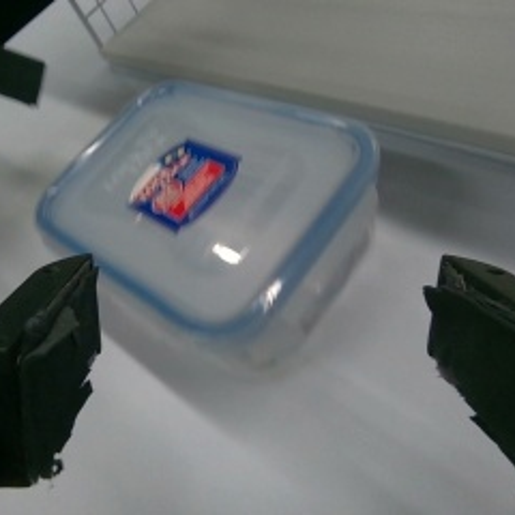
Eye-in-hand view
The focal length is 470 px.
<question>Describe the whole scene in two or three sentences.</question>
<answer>A clear plastic food container with a blue-rimmed lid sits on a white surface, with a red and blue label on top. Dark, worn-looking gripper fingers show at the left and right edges. Behind the container are a pale flat panel and part of a wire grid.</answer>
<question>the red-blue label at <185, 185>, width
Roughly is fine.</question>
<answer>33 mm</answer>
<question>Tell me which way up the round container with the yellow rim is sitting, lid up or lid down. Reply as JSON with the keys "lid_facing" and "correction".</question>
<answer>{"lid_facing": "up", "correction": "The container is rectangular with rounded corners and its rim is blue, not round with a yellow rim."}</answer>
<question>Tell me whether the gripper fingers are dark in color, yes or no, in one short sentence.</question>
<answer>Yes, the gripper fingers are dark.</answer>
